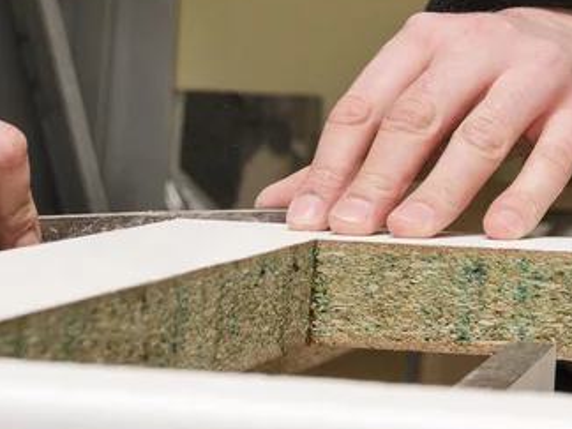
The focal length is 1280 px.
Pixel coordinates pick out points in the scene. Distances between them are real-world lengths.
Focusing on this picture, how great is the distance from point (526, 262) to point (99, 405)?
41 centimetres

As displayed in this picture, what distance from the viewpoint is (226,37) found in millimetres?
2551

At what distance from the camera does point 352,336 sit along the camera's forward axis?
1.99ft

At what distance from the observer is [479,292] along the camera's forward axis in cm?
60

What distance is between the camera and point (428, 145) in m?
0.79

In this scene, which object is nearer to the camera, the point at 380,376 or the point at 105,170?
the point at 380,376

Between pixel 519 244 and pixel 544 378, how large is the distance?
0.12 meters

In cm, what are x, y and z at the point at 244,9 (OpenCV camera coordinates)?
(-8, -41, 254)

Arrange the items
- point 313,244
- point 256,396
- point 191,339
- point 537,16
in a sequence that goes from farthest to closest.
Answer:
point 537,16
point 313,244
point 191,339
point 256,396

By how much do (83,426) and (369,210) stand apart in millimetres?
481

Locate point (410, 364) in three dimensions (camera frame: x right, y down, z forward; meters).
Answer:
(0.11, 0.13, 1.15)

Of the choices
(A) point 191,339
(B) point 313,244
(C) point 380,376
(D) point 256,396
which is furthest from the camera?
(C) point 380,376

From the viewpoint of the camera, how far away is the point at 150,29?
2589mm

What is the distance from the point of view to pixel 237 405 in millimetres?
222

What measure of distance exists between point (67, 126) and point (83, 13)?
243 mm

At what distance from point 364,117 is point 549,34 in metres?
0.19

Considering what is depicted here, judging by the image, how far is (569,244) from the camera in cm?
65

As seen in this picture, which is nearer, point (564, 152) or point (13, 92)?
point (564, 152)

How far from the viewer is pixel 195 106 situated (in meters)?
2.58

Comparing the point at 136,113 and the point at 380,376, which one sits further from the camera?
the point at 136,113

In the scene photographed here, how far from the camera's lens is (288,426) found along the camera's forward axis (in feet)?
0.72

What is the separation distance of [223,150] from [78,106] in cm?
35

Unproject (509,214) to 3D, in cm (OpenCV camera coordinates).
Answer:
(12, 0, 70)
